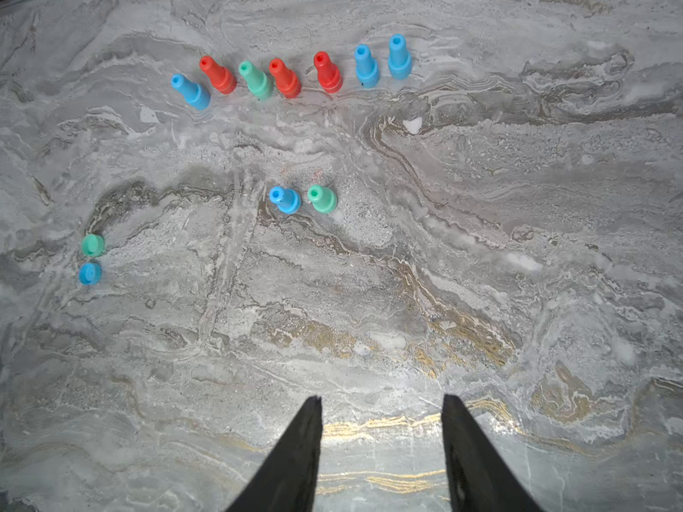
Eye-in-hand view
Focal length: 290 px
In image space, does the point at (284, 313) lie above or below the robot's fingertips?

Above.

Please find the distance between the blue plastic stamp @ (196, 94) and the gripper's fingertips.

416 millimeters.

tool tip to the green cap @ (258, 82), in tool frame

151 millimeters to the left, 102 millimeters up and 319 millimeters forward.

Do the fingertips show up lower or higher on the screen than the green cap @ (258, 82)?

Lower.

